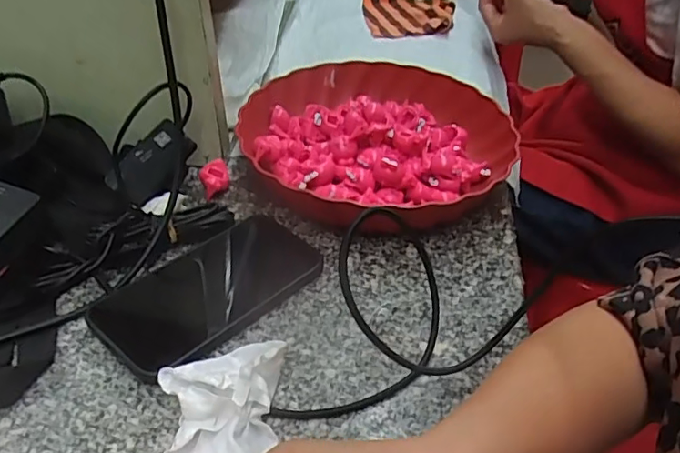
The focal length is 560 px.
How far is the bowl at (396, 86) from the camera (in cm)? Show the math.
Edges: (238, 142), (519, 148)
True size ≈ 26.6 cm
Size in pixels = √((519 - 238)² + (148 - 142)²) = 281 px
Depth = focal length × true size / size in pixels = 560 × 26.6 / 281 = 53.0 cm
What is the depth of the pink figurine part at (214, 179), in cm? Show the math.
Edges: (210, 160), (222, 194)
True size ≈ 3.1 cm
Size in pixels = √((222 - 210)² + (194 - 160)²) = 36 px
Depth = focal length × true size / size in pixels = 560 × 3.1 / 36 = 48.2 cm
